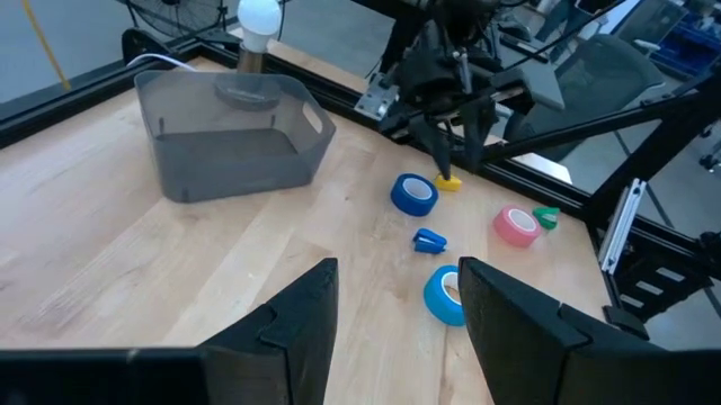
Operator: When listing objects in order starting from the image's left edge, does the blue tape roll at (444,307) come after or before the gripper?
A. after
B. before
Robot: A.
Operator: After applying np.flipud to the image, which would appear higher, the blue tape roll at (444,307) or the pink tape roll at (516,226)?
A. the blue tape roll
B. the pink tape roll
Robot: A.
